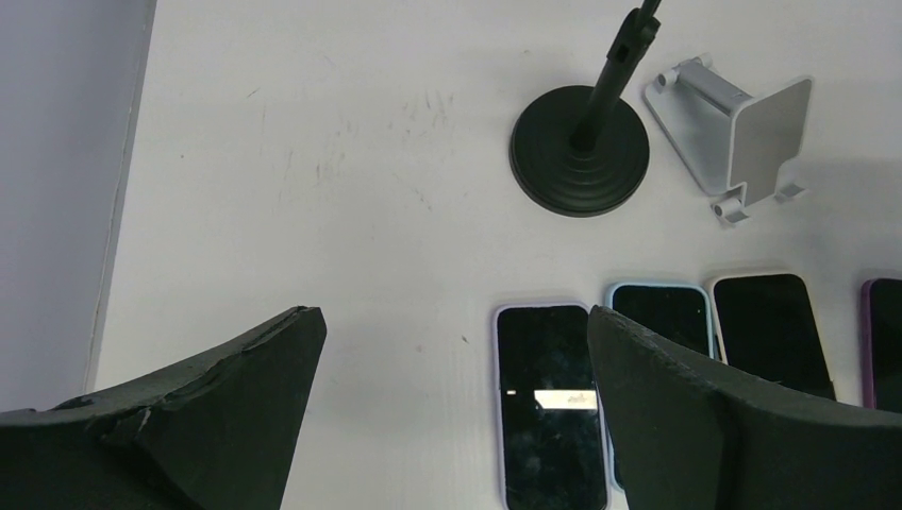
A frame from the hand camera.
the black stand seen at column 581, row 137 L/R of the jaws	right
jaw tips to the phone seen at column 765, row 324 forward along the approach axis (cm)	10
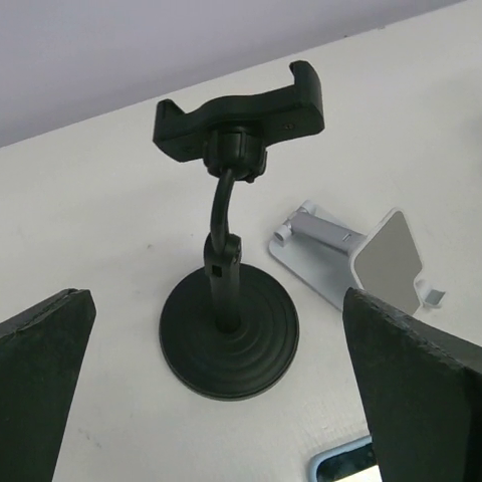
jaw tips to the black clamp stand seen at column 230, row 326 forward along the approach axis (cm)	8
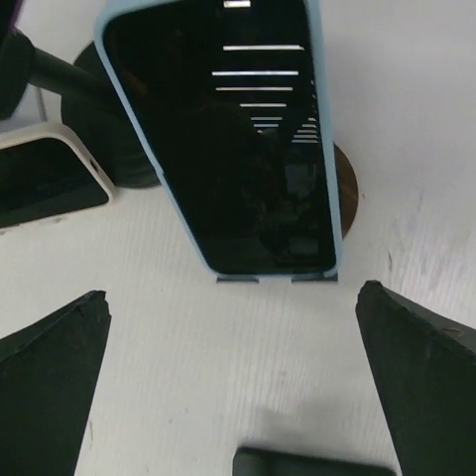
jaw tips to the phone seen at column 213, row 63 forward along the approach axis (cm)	6
